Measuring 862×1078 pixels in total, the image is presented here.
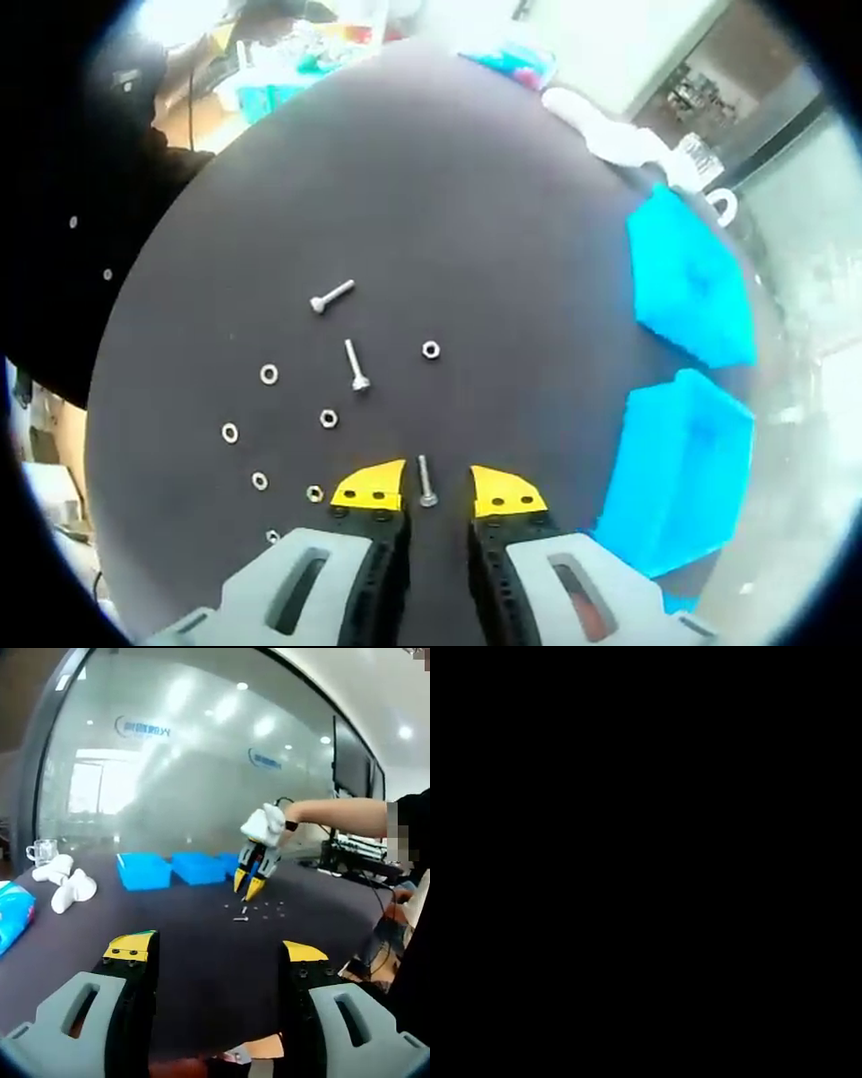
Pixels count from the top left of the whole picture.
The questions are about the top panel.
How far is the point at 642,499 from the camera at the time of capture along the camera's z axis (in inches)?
4.25

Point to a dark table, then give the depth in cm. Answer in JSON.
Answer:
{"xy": [445, 188], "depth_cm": 17.2}

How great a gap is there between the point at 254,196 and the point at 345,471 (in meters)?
0.177

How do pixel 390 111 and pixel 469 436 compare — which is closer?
pixel 469 436

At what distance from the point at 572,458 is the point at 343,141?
10.38 inches

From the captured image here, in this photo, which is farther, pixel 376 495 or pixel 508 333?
pixel 508 333

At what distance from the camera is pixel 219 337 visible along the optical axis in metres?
0.118

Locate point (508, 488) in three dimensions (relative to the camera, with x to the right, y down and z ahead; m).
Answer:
(0.021, 0.054, 0.085)

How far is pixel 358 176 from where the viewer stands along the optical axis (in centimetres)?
16.2

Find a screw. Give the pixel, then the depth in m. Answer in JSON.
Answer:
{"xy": [426, 480], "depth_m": 0.120}

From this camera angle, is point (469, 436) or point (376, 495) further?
point (469, 436)

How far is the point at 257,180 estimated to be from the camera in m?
0.146

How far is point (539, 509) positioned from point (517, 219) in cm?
17.0

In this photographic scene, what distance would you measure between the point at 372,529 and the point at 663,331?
227mm

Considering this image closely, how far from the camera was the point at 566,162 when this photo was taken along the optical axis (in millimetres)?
214

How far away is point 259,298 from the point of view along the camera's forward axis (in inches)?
5.08

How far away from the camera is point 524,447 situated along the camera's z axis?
0.138m

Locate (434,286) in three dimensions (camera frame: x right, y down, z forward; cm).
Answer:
(-0.6, -2.4, 15.1)

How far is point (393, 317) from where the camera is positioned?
0.143 meters
